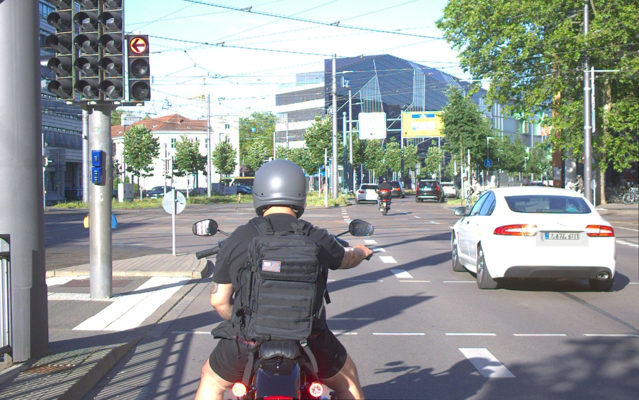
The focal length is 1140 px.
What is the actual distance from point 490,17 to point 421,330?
179 ft

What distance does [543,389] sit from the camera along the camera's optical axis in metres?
8.39

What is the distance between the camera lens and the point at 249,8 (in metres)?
31.3

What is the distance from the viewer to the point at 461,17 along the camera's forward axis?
214ft

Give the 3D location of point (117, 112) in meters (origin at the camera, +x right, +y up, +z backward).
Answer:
(-2.47, 1.03, -14.06)

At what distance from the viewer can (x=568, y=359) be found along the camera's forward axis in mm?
9801

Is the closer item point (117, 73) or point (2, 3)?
point (2, 3)

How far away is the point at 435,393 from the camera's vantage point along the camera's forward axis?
8319 millimetres

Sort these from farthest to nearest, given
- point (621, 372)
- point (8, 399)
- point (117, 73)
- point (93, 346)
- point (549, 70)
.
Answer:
point (549, 70) → point (117, 73) → point (93, 346) → point (621, 372) → point (8, 399)

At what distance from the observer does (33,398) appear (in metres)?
7.32

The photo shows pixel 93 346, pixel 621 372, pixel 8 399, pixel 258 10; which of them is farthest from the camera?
pixel 258 10

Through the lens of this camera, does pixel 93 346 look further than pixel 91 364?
Yes

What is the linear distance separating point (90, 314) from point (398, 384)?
4.92m

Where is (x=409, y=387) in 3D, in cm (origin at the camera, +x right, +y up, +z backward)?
(69, -142, -853)

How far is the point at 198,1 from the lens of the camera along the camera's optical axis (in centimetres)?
2543

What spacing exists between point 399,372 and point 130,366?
217 centimetres

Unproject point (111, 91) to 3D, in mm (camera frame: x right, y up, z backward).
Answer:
(-2477, 1250, -13718)

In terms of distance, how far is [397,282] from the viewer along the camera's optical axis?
17.0 m

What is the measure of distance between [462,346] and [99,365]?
3492mm

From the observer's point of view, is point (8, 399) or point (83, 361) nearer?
point (8, 399)

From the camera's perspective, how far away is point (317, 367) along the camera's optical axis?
5029 mm

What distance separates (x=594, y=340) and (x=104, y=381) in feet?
16.4

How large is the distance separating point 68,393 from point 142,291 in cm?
777
